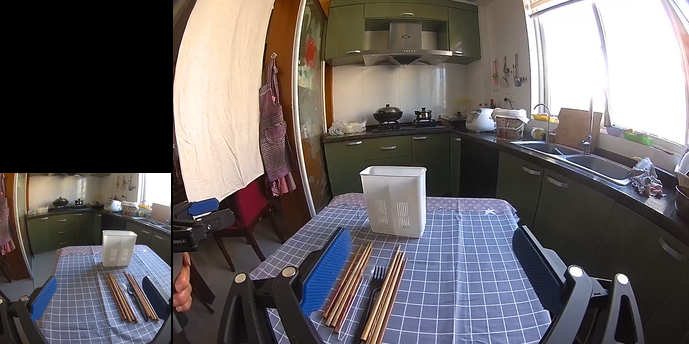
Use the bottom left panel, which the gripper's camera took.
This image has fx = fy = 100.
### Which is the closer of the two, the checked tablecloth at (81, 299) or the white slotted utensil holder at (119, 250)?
It looks like the checked tablecloth is nearer.

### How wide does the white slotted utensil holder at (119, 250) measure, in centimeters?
14.2 cm

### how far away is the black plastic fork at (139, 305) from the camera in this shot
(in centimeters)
Around 28.4 cm.

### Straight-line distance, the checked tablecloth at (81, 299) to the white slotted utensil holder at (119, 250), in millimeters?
Looks like 253 mm.

